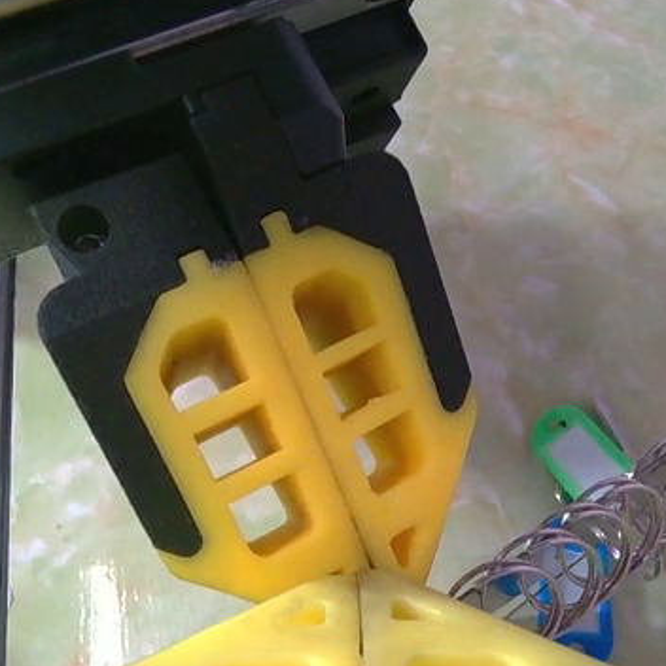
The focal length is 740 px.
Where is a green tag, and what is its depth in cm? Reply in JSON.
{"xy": [578, 453], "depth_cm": 25.1}
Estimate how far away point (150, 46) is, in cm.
9.2
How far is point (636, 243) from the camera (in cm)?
31.7
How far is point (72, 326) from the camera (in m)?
0.09
